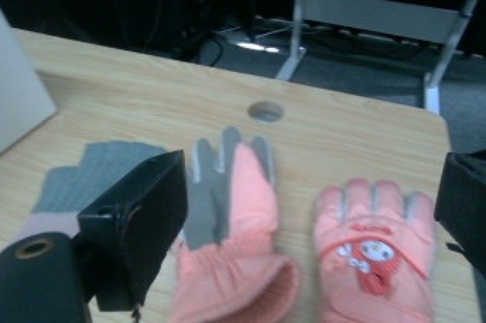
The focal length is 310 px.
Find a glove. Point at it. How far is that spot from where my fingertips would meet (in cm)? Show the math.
Where the fingertips would meet: at (304, 171), depth ≈ 11.2 cm
Glove: at (373, 227), depth ≈ 25.4 cm
Ahead = object depth - fingertip depth = 25.4 - 11.2 = 14.2 cm
Right of the fingertips ≈ 6.8 cm
Down from the fingertips ≈ 5.5 cm
Straight-line distance = √(ahead² + right² + down²) = √(14.2² + 6.8² + 5.5²) = 16.7 cm
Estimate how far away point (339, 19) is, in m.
1.517
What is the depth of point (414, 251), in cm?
24.1
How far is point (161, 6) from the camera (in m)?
1.500
